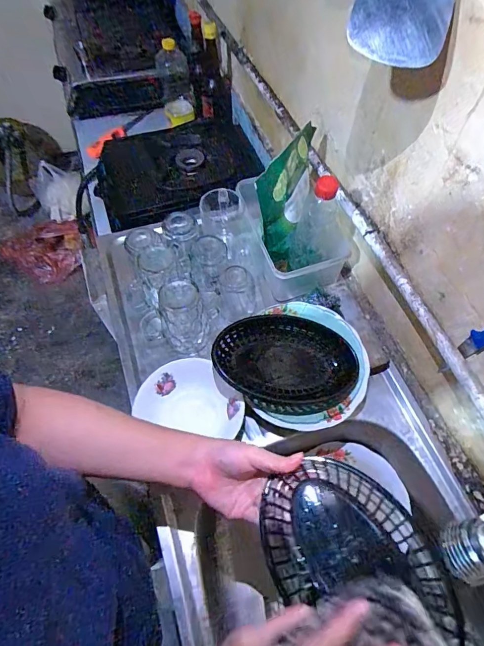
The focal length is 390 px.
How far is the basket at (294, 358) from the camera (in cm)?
58.6
